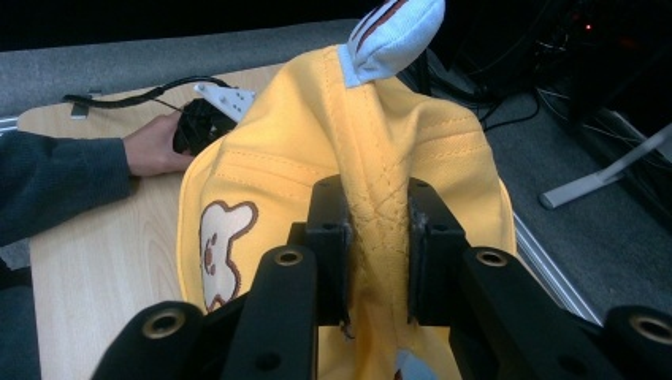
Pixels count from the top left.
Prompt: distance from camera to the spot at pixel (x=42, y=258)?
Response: around 402 millimeters

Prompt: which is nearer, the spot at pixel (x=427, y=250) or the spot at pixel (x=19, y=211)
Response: the spot at pixel (x=427, y=250)

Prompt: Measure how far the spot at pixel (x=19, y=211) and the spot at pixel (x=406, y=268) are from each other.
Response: around 467 millimeters

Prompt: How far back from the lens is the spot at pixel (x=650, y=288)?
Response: around 1280 millimeters

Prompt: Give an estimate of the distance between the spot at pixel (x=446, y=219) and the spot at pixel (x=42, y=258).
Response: around 496 millimeters

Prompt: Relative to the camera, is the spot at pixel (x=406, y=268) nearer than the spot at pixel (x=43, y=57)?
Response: yes

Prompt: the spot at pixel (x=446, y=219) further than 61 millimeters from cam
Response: yes

